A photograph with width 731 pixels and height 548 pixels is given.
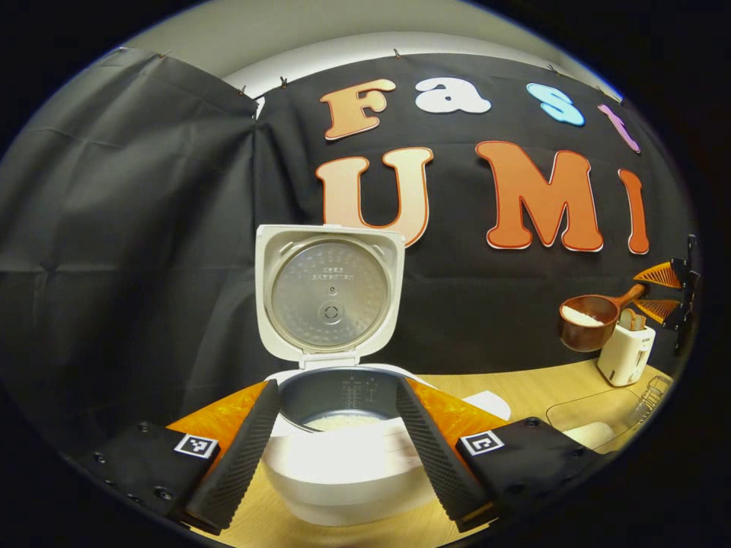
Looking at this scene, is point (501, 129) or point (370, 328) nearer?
point (370, 328)

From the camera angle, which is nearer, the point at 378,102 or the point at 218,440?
the point at 218,440

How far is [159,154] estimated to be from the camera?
39.4 centimetres

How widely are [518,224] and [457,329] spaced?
31.1 cm

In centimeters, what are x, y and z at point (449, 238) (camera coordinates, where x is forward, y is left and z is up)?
(51.4, -18.8, 8.8)

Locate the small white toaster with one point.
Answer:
(625, 352)

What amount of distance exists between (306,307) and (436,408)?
283 millimetres

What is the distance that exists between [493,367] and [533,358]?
0.399ft

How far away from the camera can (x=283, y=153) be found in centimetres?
72.3

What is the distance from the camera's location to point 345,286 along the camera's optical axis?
1.205 ft

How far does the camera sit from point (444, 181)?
50.1cm

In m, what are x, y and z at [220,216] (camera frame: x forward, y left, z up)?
(0.617, 0.427, 0.200)

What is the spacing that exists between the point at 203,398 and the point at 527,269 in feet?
2.942

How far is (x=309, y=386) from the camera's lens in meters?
0.335

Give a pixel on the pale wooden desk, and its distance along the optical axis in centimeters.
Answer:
(517,384), 47.1 centimeters

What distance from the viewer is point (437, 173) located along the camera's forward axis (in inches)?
19.86

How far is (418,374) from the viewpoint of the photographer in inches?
23.80

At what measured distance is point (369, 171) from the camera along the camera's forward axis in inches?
22.76

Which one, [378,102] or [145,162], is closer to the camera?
[145,162]
